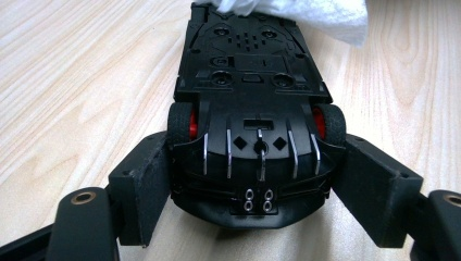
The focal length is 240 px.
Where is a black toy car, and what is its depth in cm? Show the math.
Pixel: (257, 136)
Endpoints: (172, 104), (343, 142)
Size in the image = sqrt((343 - 172)^2 + (142 - 104)^2) = 175 px
Actual size ≈ 6.0 cm
Distance = focal length * actual size / size in the image = 240 * 6.0 / 175 = 8.2 cm
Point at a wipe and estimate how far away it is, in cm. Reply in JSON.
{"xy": [338, 16], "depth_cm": 13.5}
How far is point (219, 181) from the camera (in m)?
0.074
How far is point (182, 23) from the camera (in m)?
0.191
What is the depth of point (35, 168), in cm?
12.8
